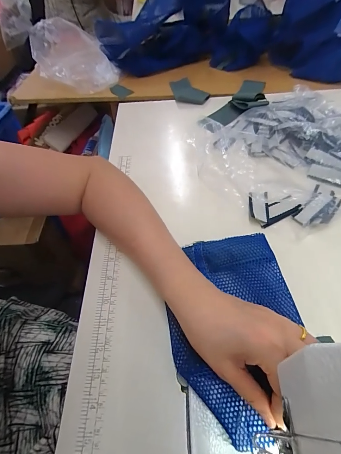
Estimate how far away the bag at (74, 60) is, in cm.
56.8
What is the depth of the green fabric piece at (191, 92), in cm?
56.6
